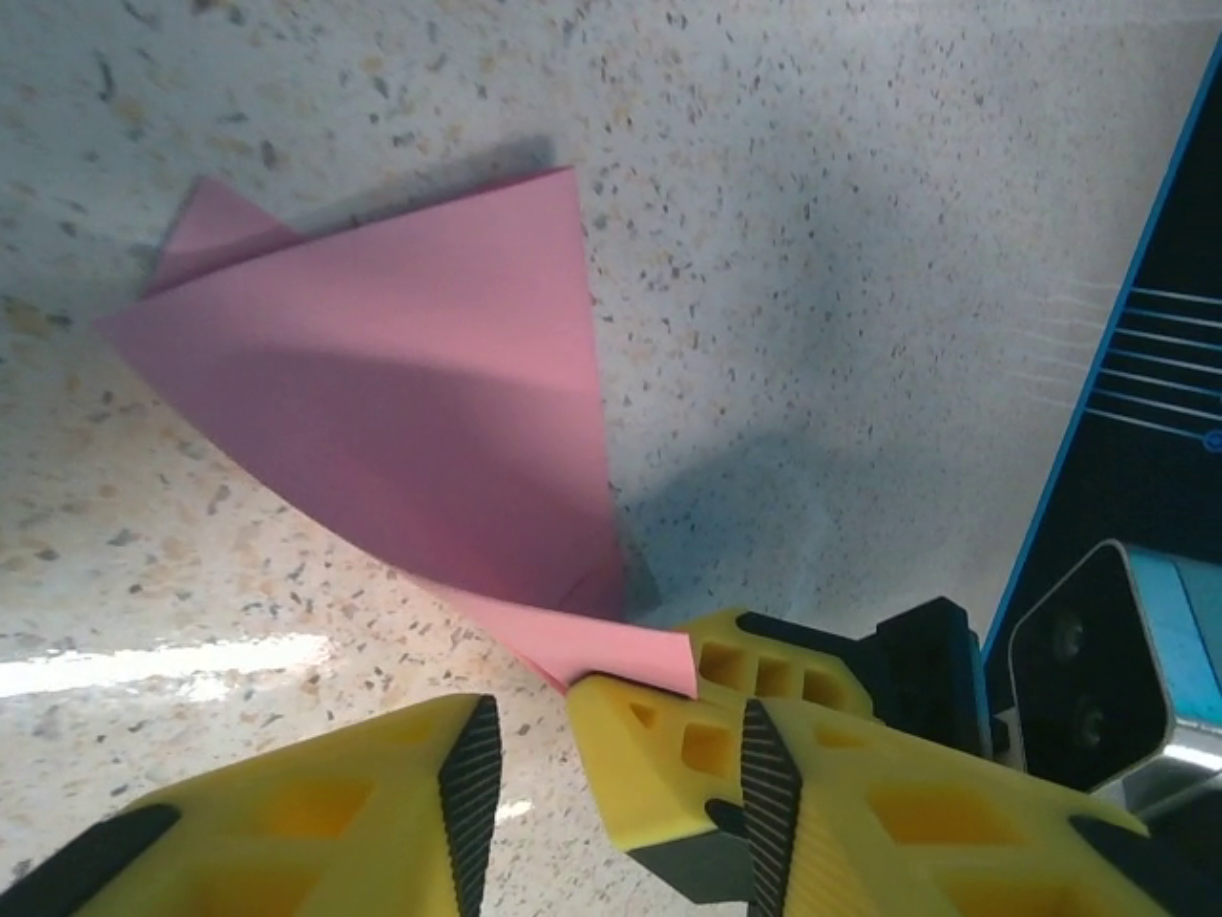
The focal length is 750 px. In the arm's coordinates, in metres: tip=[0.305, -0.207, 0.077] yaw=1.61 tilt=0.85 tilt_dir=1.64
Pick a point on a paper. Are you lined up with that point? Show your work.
Paper: at (396, 371)
Where the gripper would land if lowered vertically: (344, 541)
Offset right in the image: about 0.014 m
Offset up in the image: about 0.028 m
Image right, in the arm's axes = (cos(yaw), sin(yaw)) = (cos(1.61), sin(1.61)) = (-0.039, 0.999)
Image up, in the arm's axes = (-sin(yaw), cos(yaw)) = (-0.999, -0.039)
Move = offset right * image right + offset up * image up = 0.014 * (-0.039, 0.999) + 0.028 * (-0.999, -0.039) = (-0.029, 0.013) m
Goal = tip + move = (0.305, -0.207) + (-0.029, 0.013) = (0.276, -0.194) m
Distance to move = sqrt((-0.029)^2 + 0.013^2) = 0.032 m
Lined up (within 0.02 m)? 0.032 >= 0.02, so no
